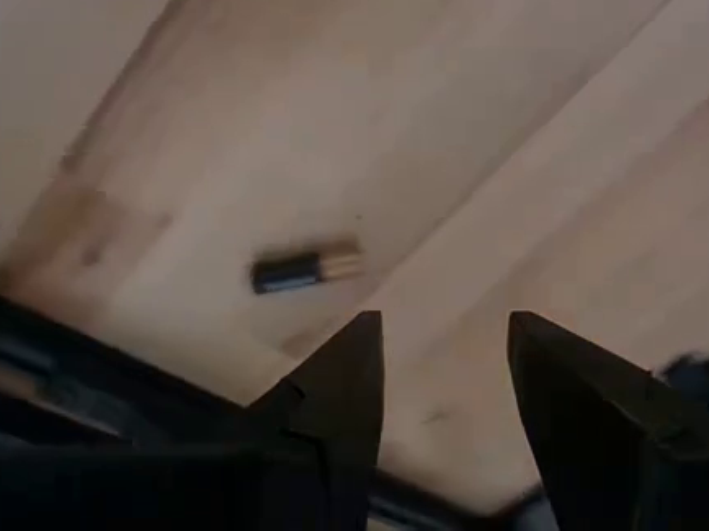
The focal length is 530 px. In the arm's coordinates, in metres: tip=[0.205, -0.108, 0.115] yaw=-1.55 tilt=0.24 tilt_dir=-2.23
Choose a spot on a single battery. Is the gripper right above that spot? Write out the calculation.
Single battery: at (306, 270)
Going straight down, the gripper lands at: (366, 146)
Error right in the picture ~ -0.029 m
Error up in the picture ~ -0.054 m
Picture right, in the arm's axes = (cos(yaw), sin(yaw)) = (cos(-1.55), sin(-1.55)) = (0.021, -1.000)
Picture up, in the arm's axes = (-sin(yaw), cos(yaw)) = (1.000, 0.021)
Move = error right * picture right + error up * picture up = -0.029 * (0.021, -1.000) + (-0.054) * (1.000, 0.021) = (-0.055, 0.028) m
Target = tip + move = (0.205, -0.108) + (-0.055, 0.028) = (0.150, -0.080) m
Length of the move = sqrt((-0.055)**2 + 0.028**2) = 0.062 m
Lined up (within 0.02 m)? 0.062 >= 0.02, so no
